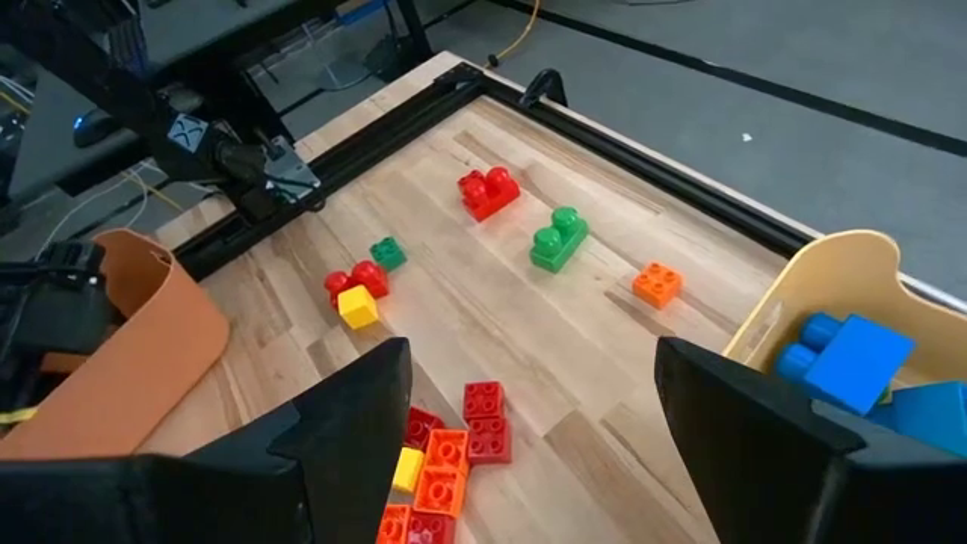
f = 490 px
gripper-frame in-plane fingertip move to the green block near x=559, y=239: Right by 5.6cm and down by 8.7cm
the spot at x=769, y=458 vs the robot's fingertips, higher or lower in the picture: Lower
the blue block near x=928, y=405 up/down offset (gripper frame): Down by 12.4cm
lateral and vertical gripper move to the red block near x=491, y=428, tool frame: Left by 1.2cm and down by 20.4cm
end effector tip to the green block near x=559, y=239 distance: 39.5cm
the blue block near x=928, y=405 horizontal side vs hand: Right
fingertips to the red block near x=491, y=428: 31.2cm
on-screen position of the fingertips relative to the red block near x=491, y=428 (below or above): Above
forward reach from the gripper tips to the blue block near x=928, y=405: 15.3cm
